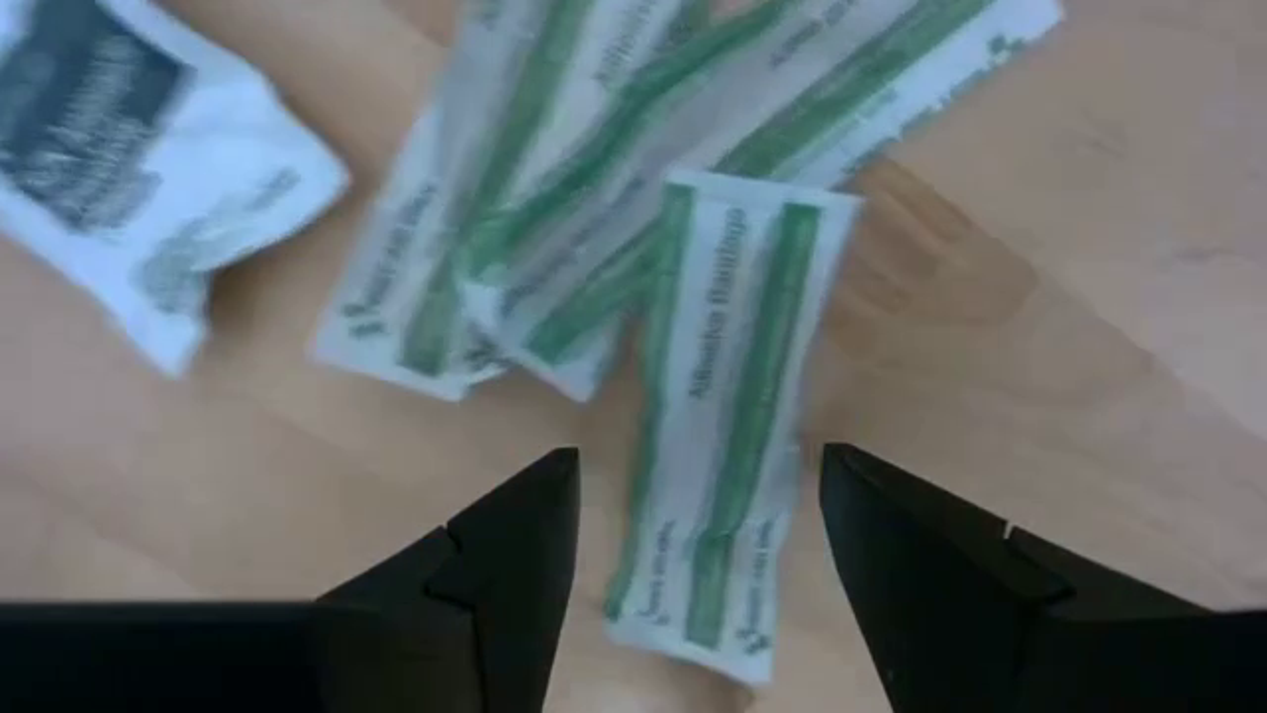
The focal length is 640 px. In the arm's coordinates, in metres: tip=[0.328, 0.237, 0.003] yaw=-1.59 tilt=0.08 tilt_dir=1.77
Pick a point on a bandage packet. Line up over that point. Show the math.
Bandage packet: pixel (806, 80)
Going straight down, the gripper lands at: (695, 468)
Gap right in the image ~ 0.014 m
Gap up in the image ~ 0.061 m
Image right, in the arm's axes = (cos(yaw), sin(yaw)) = (cos(-1.59), sin(-1.59)) = (-0.019, -1.000)
Image up, in the arm's axes = (-sin(yaw), cos(yaw)) = (1.000, -0.019)
Move = gap right * image right + gap up * image up = 0.014 * (-0.019, -1.000) + 0.061 * (1.000, -0.019) = (0.061, -0.015) m
Target = tip + move = (0.328, 0.237) + (0.061, -0.015) = (0.389, 0.222) m
Distance to move = sqrt(0.061**2 + (-0.015)**2) = 0.063 m
Lined up before moving (within 0.02 m)? 0.063 >= 0.02, so no
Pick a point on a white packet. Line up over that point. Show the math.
White packet: pixel (749, 234)
Going straight down, the gripper lands at: (695, 468)
Gap right in the image ~ 0.007 m
Gap up in the image ~ 0.040 m
Image right, in the arm's axes = (cos(yaw), sin(yaw)) = (cos(-1.59), sin(-1.59)) = (-0.019, -1.000)
Image up, in the arm's axes = (-sin(yaw), cos(yaw)) = (1.000, -0.019)
Move = gap right * image right + gap up * image up = 0.007 * (-0.019, -1.000) + 0.040 * (1.000, -0.019) = (0.040, -0.008) m
Target = tip + move = (0.328, 0.237) + (0.040, -0.008) = (0.368, 0.229) m
Distance to move = sqrt(0.040**2 + (-0.008)**2) = 0.041 m
Lined up before moving (within 0.02 m)? 0.041 >= 0.02, so no
